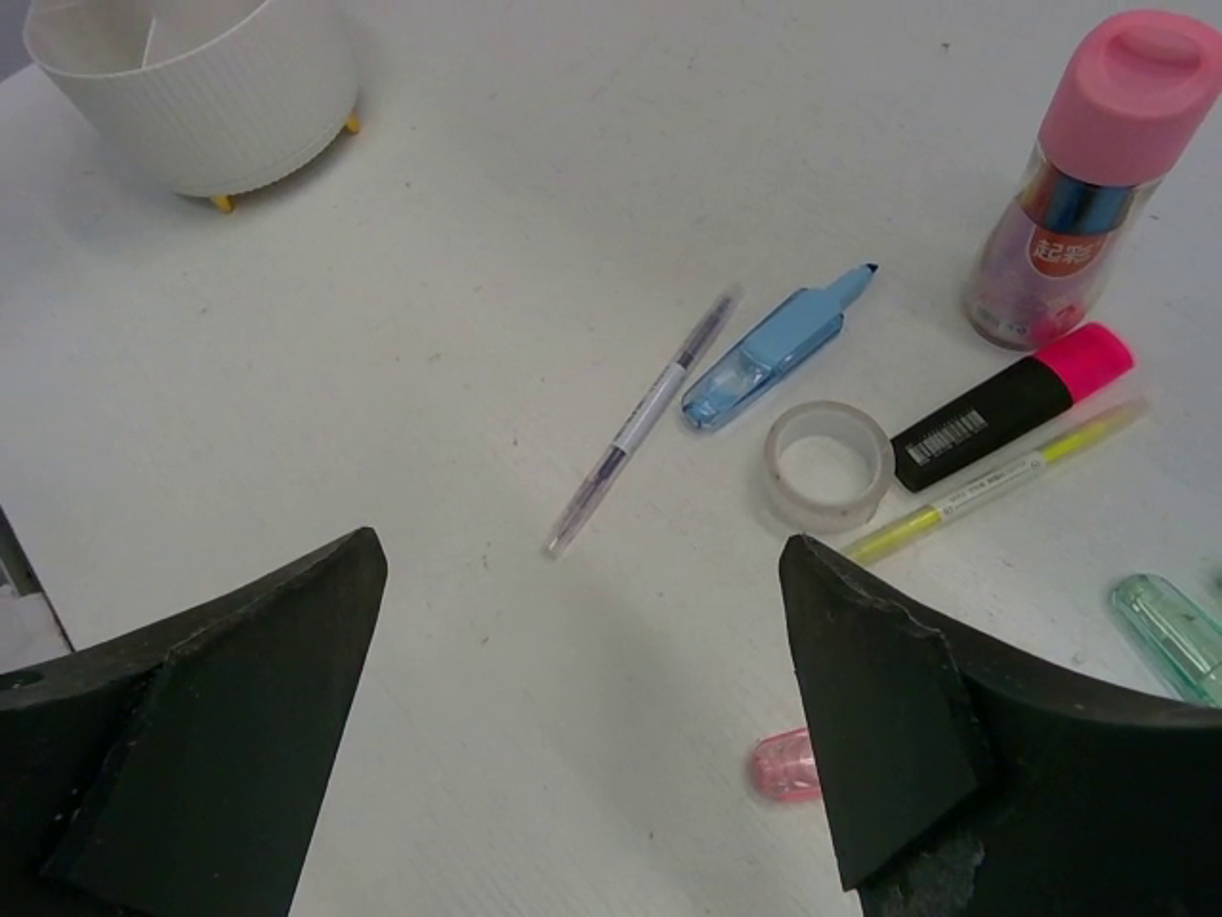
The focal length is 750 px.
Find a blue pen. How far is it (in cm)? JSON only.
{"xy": [776, 354], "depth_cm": 32.3}
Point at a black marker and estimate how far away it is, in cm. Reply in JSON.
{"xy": [995, 411], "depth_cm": 29.5}
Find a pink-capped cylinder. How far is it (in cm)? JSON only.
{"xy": [1091, 184], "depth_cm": 24.2}
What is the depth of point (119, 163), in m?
0.476
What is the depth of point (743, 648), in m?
0.282
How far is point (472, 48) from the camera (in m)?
0.475
